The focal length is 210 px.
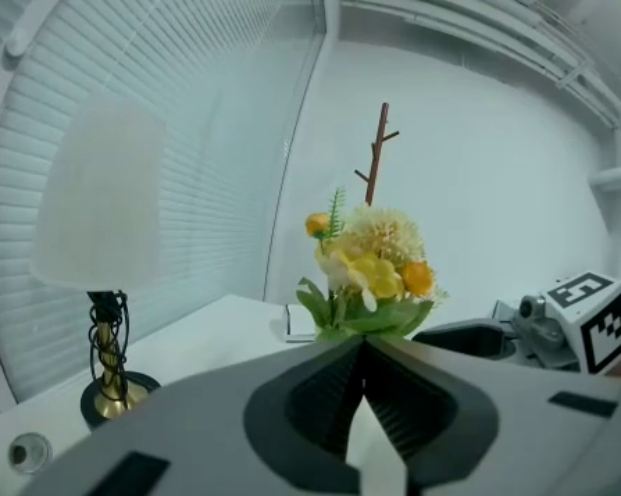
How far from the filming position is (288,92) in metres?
0.930

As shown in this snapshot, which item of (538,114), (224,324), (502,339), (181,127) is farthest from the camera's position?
(538,114)

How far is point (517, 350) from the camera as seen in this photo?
128mm

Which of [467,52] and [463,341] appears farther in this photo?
[467,52]

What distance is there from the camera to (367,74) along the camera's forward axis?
121.3cm

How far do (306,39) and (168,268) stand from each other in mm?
1316

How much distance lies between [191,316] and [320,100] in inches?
56.88

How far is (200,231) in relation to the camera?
620 mm

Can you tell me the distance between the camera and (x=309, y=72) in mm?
1053

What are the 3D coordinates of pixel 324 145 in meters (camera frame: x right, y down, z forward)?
(0.071, -0.667, 1.271)

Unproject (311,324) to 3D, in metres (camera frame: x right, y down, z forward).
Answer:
(-0.001, 0.192, 0.521)

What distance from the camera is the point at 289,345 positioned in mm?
513

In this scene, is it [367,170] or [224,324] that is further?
[367,170]

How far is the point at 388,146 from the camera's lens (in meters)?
1.209

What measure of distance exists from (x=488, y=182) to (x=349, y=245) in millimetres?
1570

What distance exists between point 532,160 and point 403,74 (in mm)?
1270

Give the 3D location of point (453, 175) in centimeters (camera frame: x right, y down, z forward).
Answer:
(94.3, -48.4, 113.6)

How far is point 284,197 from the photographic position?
117.5 cm

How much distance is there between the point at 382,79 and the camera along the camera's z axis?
3.926 ft

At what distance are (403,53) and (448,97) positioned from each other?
0.540 meters

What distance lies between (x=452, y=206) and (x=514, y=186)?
23.42 inches

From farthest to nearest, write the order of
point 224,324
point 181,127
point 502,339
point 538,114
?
point 538,114 > point 224,324 > point 181,127 > point 502,339
